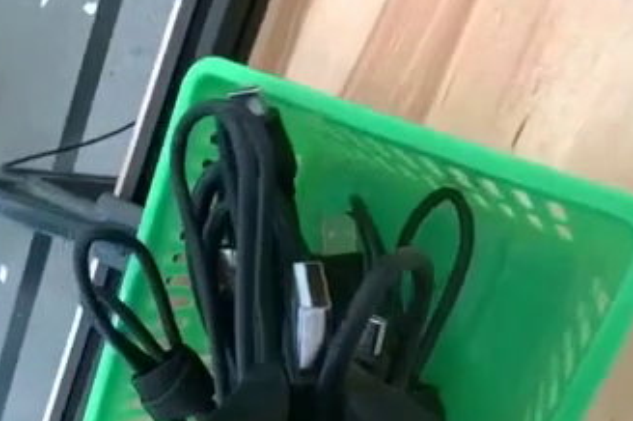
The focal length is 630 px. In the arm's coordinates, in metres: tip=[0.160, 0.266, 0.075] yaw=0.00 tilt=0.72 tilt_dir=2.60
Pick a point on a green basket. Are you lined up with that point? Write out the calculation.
Green basket: at (508, 327)
Spot straight below the gripper: (466, 351)
Gap right in the image ≈ 0.011 m
Gap up in the image ≈ 0.007 m
Image right, in the arm's axes = (cos(yaw), sin(yaw)) = (cos(0.00), sin(0.00)) = (1.000, 0.000)
Image up, in the arm's axes = (-sin(yaw), cos(yaw)) = (0.000, 1.000)
Move = gap right × image right + gap up × image up = 0.011 × (1.000, 0.000) + 0.007 × (0.000, 1.000) = (0.011, 0.007) m
Goal = tip + move = (0.160, 0.266) + (0.011, 0.007) = (0.171, 0.273) m
Length of the move = √(0.011² + 0.007²) = 0.013 m
Lined up (within 0.02 m)? 0.013 < 0.02, so yes
